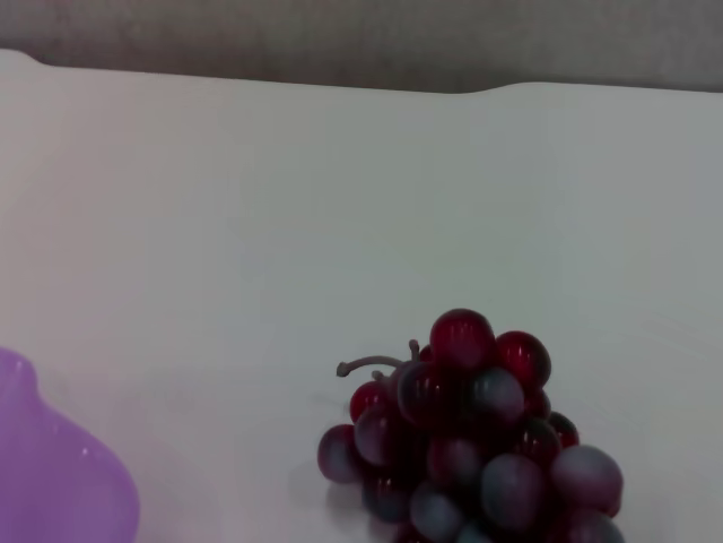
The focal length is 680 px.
(1) Figure out the depth difference between the point at (629, 88) and the closer point at (633, 378)
(in millimetres) Digits only.
Solution: 193
(2) Can you tell how far the point at (185, 403) is from the camera? (in millimetres) Digits only.
Solution: 274
(3) Work out how far the point at (660, 89) is from the point at (629, 88). (in millimetres) Digits only.
Solution: 20
(4) Depth to the point at (690, 273), please. (in millimetres) Digits only.
Solution: 323
(5) Guess how far the point at (331, 199) is from the lens. (in millimetres) Digits only.
Solution: 383
(6) please estimate depth for the point at (200, 300)
(in millimetres) Digits only.
Solution: 322
